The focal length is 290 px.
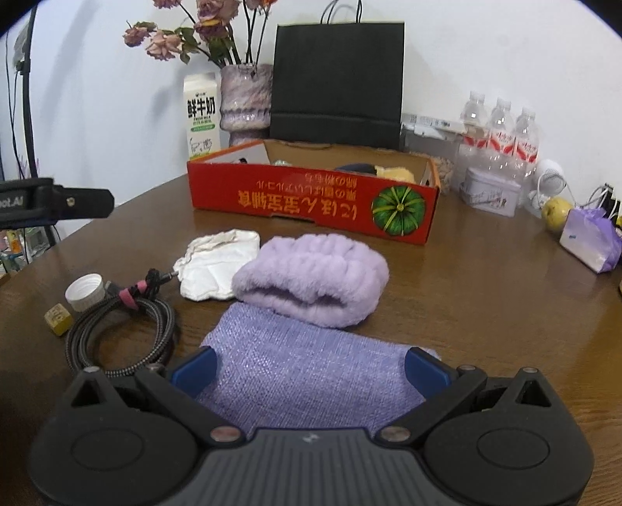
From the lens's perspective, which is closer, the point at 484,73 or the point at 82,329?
the point at 82,329

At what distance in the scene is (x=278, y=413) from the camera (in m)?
0.121

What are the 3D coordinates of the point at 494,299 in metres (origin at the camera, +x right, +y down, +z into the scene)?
(0.168, 0.018, 0.228)

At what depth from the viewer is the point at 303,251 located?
18.5cm

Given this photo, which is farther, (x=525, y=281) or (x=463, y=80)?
(x=463, y=80)

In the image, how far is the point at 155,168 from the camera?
77.0cm

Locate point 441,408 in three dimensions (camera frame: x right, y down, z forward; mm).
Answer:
(34, 33, 64)

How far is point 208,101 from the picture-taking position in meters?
0.478

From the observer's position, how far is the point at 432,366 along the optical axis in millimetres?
104

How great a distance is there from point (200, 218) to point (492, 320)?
356 mm

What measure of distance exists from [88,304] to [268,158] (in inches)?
17.56

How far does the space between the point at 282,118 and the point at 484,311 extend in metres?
0.488

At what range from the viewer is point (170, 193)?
465 mm

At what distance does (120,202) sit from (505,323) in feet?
3.868

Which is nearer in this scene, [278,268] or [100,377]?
[100,377]

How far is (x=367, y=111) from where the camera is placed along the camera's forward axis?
0.444 metres

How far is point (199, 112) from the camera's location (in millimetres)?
484

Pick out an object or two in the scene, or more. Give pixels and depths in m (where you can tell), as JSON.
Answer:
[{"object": "red box", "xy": [311, 202], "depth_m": 0.323}, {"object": "purple cloth", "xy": [303, 373]}, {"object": "bottle cap", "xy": [84, 292], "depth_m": 0.194}, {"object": "desk", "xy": [485, 311], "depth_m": 0.214}, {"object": "fluffy headband", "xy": [315, 280], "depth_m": 0.167}]
